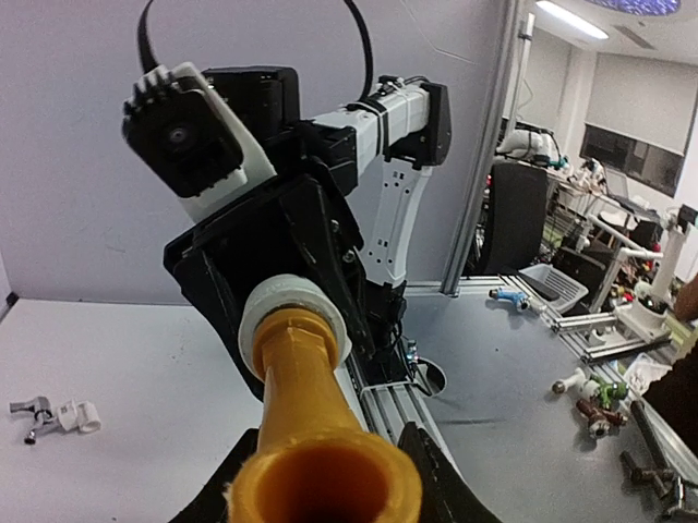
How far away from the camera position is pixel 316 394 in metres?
0.08

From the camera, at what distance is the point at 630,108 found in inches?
144.60

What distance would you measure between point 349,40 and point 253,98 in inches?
18.34

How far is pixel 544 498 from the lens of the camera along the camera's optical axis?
38.8 centimetres

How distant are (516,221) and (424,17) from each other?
103.4 cm

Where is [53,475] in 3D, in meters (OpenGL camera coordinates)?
(-0.372, -0.287, -0.322)

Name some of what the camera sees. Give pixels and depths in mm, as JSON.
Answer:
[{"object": "small silver faucet", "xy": [32, 409], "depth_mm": 380}]

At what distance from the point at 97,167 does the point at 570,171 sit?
299.6 cm

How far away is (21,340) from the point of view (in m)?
0.51

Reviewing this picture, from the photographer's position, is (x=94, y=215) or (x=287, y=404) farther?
(x=94, y=215)

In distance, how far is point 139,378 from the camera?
0.52 meters

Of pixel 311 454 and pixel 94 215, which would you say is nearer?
pixel 311 454

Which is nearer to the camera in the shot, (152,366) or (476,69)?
(152,366)

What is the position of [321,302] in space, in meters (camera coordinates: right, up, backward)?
(-0.007, -0.017, -0.132)

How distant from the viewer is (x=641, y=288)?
0.77 m

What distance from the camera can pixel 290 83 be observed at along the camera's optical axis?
253 millimetres

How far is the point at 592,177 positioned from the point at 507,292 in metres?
2.16

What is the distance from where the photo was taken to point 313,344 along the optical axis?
111 mm
